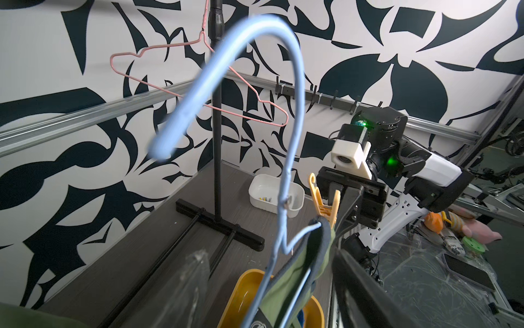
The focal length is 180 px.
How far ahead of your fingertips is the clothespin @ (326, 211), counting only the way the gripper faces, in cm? 10
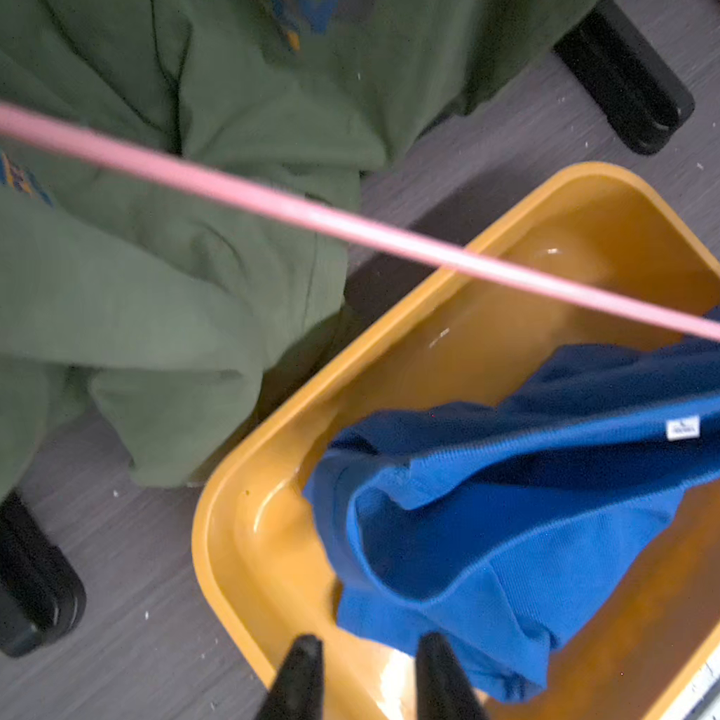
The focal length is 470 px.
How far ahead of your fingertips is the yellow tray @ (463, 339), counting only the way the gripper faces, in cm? 26
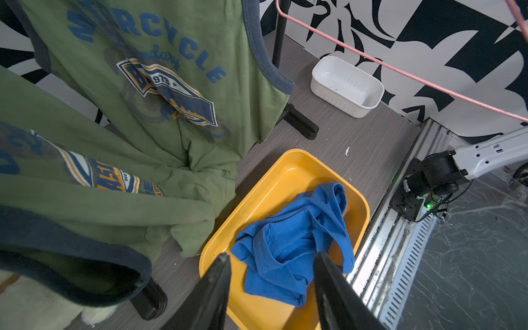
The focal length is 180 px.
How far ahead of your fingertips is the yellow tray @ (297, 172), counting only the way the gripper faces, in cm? 39
